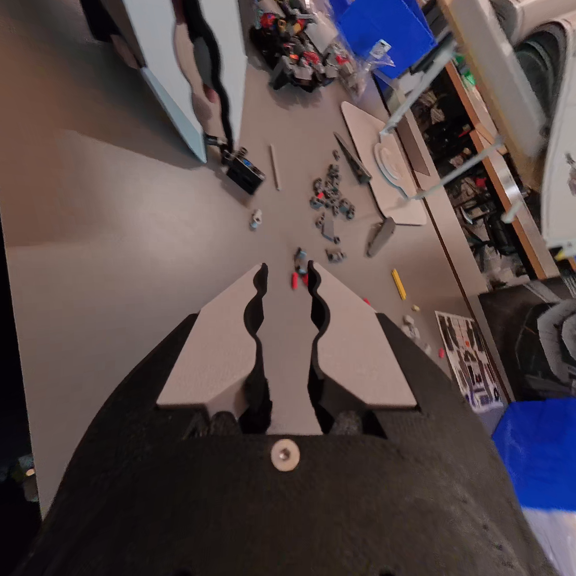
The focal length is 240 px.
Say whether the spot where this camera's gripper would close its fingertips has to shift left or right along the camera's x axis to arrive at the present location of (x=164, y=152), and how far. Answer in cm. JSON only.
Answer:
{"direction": "left", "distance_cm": 9.6}

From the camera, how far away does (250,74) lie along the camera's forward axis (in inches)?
11.07

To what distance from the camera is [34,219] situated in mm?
130

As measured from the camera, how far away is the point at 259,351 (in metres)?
0.079

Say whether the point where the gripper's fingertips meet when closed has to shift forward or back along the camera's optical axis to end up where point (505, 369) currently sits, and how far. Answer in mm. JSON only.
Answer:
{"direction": "forward", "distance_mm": 324}

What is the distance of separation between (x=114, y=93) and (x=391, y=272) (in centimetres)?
33.7

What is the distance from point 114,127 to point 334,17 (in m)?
0.487

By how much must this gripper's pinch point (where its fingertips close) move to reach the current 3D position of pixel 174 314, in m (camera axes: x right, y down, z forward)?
(-0.075, 0.032, 0.005)

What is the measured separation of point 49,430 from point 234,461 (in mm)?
121

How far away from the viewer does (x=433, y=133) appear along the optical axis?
3.509 metres

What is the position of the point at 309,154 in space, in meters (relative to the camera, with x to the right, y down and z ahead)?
(0.027, -0.169, 0.305)

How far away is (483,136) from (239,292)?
212.1 centimetres

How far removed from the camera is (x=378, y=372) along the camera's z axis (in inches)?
2.80

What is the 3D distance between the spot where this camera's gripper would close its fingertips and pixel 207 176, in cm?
11.7

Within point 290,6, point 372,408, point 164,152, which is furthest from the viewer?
point 290,6

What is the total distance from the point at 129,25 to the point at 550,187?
0.393 meters

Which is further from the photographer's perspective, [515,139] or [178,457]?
[515,139]

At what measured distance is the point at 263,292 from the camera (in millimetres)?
126

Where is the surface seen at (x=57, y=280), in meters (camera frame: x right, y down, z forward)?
(-0.123, -0.004, 0.129)

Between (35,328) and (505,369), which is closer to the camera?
(35,328)

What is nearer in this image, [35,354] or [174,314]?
[35,354]

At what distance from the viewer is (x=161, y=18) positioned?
14.0 cm

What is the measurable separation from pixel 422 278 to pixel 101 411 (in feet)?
1.381

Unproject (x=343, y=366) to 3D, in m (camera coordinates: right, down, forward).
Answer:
(0.017, 0.024, 0.073)

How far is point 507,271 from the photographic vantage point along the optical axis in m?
3.983

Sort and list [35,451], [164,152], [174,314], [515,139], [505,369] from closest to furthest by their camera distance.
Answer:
[35,451]
[174,314]
[164,152]
[515,139]
[505,369]

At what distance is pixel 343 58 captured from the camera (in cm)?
31.9
